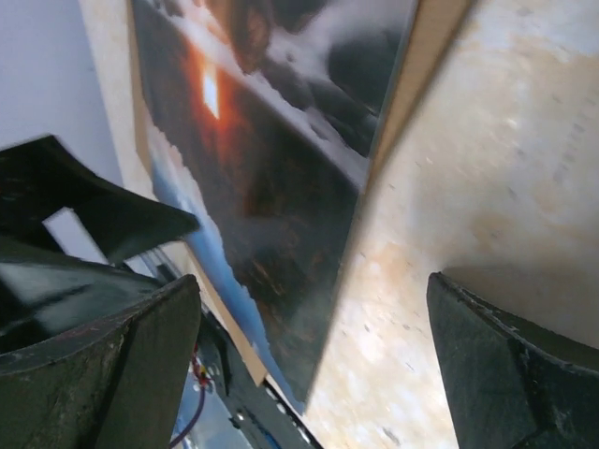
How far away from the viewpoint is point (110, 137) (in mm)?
649

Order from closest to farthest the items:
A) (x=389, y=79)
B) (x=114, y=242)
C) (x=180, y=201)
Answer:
1. (x=389, y=79)
2. (x=114, y=242)
3. (x=180, y=201)

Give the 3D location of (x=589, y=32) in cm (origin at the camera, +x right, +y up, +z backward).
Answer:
(6.5, 4.3, -8.6)

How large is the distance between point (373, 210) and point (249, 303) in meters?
0.174

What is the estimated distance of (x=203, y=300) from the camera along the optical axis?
42.7cm

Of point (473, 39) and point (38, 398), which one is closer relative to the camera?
point (38, 398)

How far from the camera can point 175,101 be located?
32.2 cm

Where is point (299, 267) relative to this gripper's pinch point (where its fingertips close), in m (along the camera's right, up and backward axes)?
(-0.006, -0.002, -0.078)

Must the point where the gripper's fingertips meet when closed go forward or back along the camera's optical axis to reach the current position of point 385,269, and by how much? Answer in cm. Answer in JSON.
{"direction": "forward", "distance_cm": 2.0}

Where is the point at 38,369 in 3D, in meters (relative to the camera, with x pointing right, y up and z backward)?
(-0.042, -0.024, -0.067)

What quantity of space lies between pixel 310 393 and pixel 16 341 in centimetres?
16.9

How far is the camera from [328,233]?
19.2 cm

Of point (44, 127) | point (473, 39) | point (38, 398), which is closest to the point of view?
point (38, 398)

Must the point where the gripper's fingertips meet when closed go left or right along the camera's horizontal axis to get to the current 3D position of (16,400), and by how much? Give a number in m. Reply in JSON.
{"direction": "left", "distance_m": 0.046}

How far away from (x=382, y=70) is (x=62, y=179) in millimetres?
241

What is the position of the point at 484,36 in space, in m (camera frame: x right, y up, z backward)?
(0.050, 0.051, -0.106)

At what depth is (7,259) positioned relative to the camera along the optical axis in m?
0.192

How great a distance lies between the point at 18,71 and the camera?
560 mm

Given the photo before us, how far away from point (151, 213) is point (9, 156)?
0.088m

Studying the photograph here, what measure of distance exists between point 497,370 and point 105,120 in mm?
673

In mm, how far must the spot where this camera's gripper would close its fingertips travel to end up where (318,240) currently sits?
54

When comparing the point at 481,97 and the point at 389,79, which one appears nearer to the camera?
the point at 481,97

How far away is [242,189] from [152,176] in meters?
0.233

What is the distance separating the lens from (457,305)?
0.375ft

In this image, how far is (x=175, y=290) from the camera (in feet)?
0.409

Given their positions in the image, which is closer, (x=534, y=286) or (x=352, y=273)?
(x=534, y=286)

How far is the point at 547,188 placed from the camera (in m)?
0.103
